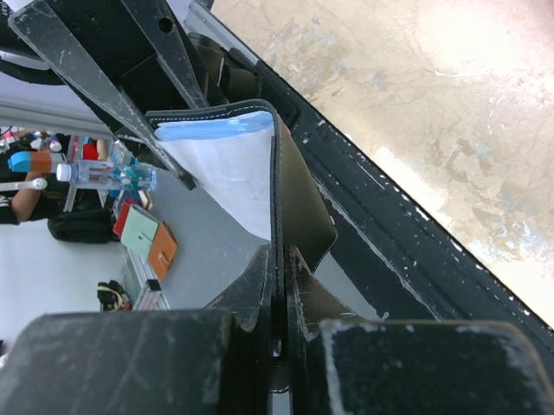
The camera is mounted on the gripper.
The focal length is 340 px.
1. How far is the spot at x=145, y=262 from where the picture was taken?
~772 millimeters
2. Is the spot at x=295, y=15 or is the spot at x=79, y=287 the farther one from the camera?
the spot at x=79, y=287
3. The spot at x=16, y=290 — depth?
~2115 millimeters
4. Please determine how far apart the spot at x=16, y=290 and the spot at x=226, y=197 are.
~2585 millimeters
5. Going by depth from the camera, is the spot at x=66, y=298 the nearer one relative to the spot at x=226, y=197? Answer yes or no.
no
